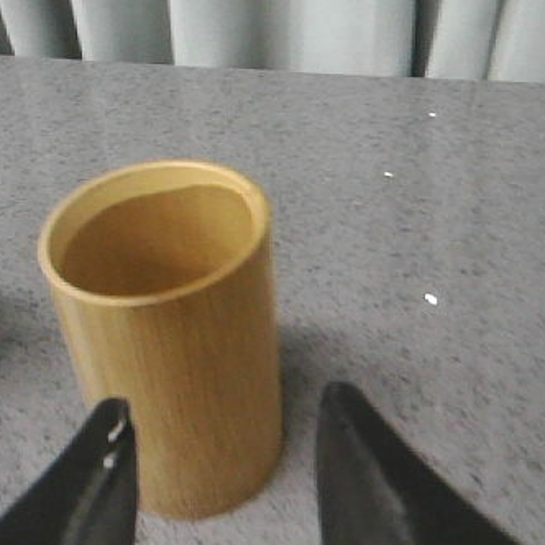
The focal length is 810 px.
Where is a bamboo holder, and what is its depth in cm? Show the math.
Pixel: (156, 250)
Opposite edges: (150, 163), (170, 515)
Span in pixels = √((170 - 150)² + (515 - 163)²) = 353 px
Actual span ≈ 14.3 cm
Distance = focal length × actual span / span in pixels = 810 × 14.3 / 353 = 32.8 cm
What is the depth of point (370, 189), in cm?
50.1
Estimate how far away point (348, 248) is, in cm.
46.1
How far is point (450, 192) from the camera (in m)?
0.492
